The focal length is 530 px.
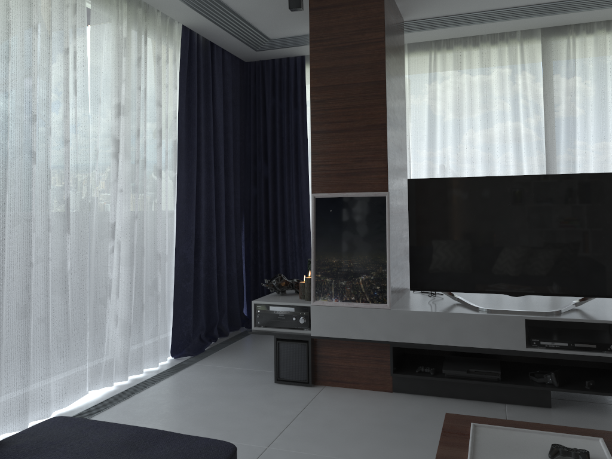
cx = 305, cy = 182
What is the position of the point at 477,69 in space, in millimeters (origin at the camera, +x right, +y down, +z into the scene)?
(1484, -983, 4576)

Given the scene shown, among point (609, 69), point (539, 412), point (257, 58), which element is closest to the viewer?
point (539, 412)

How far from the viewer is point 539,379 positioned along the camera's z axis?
2905 mm

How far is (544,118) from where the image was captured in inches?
170

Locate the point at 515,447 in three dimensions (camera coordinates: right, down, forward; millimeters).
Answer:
(658, 833, 1659)

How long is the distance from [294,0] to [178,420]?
2.58 m

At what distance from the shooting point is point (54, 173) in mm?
2945

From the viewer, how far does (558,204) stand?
10.0 feet

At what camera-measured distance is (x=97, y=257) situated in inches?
128

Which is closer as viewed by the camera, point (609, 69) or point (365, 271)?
point (365, 271)

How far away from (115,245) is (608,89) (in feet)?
12.8

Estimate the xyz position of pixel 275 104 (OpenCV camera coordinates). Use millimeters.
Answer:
(-292, -749, 5101)

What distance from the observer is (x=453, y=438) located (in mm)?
1736

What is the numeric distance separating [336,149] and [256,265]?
2.11 meters

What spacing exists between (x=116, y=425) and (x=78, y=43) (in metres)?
2.18

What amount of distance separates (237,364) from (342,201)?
4.82ft

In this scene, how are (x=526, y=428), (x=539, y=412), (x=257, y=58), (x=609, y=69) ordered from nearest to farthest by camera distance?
(x=526, y=428), (x=539, y=412), (x=609, y=69), (x=257, y=58)

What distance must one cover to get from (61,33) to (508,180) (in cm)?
272

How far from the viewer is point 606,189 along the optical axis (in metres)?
2.97

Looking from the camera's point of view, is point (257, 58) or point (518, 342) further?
point (257, 58)

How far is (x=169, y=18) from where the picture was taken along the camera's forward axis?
159 inches

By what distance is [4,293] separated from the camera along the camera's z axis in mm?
2587

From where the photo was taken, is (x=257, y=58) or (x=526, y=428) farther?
(x=257, y=58)
